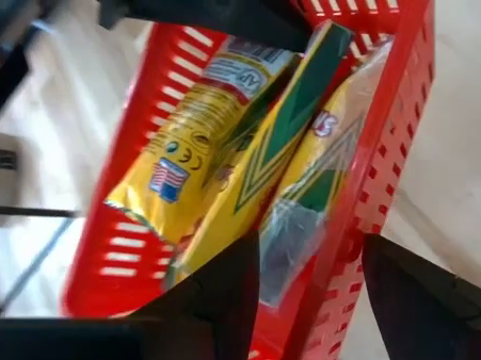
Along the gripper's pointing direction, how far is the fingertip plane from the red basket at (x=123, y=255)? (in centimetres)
Around 5.7 cm forward.

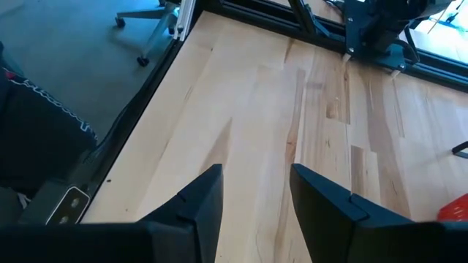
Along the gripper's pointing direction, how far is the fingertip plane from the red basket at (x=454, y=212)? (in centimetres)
Around 15.7 cm forward.

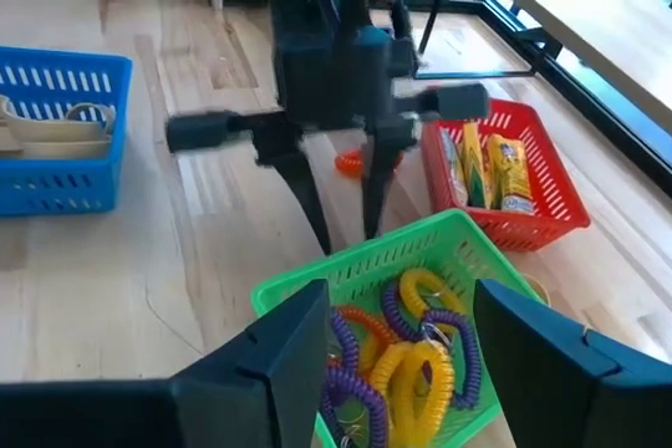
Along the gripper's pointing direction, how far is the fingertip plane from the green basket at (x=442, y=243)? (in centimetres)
Around 16.5 cm forward.

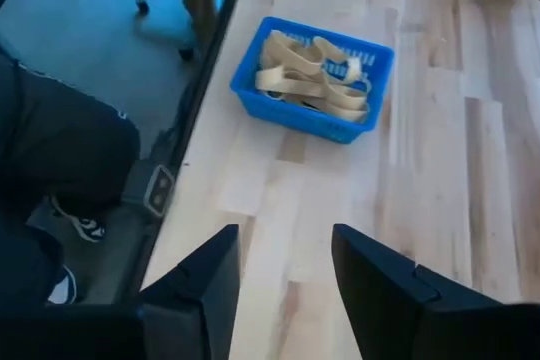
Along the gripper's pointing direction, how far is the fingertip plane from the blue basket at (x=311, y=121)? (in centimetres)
Around 24.9 cm forward.

